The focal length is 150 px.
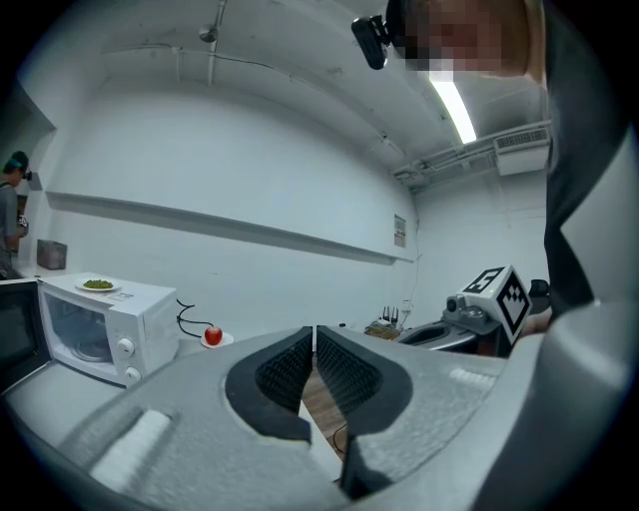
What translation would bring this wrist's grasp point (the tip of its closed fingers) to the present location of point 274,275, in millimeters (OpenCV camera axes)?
(-454, 177, 1412)

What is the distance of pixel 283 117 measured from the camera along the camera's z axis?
4.727ft

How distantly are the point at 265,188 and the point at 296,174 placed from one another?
395 mm

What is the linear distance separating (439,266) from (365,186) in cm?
203.7

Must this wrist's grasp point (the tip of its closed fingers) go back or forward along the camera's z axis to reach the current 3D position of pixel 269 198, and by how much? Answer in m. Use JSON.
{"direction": "forward", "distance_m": 1.255}

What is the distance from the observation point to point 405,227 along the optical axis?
264.4 cm

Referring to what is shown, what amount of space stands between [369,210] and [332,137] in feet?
3.883

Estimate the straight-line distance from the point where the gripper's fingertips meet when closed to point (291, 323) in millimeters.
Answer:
1680

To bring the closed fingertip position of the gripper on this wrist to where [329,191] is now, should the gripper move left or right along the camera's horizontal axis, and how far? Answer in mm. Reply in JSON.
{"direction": "right", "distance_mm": 147}

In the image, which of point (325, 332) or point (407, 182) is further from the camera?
point (407, 182)

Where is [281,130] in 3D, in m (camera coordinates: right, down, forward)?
(-0.415, -1.428, 1.429)

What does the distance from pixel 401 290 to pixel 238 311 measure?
2706 mm

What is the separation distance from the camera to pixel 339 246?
6.443ft

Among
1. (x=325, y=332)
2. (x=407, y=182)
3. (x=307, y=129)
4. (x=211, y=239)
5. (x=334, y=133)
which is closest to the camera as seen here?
(x=325, y=332)

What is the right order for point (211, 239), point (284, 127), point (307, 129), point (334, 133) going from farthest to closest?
point (334, 133), point (307, 129), point (284, 127), point (211, 239)

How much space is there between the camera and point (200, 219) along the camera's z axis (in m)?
1.171

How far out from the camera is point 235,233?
133.7cm

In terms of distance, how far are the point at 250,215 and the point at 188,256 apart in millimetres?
690

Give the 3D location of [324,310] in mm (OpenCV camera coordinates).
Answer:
(99, 719, 1821)

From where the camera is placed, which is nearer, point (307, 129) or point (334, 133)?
point (307, 129)

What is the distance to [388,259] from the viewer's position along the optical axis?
8.238 ft

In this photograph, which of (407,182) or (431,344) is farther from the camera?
(407,182)

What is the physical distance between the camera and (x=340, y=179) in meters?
1.836

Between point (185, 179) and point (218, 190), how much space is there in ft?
1.059

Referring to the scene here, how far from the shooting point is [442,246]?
7.793 feet

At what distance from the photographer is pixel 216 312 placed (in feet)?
3.982

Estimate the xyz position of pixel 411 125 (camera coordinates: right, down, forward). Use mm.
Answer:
(1412, -1922, 1616)
